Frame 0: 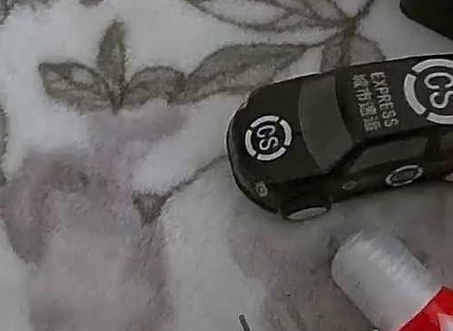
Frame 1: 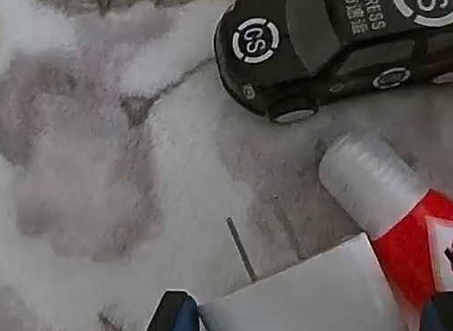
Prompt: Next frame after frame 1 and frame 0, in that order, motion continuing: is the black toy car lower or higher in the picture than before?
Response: lower

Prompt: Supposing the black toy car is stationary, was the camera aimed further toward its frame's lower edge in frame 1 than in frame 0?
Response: yes

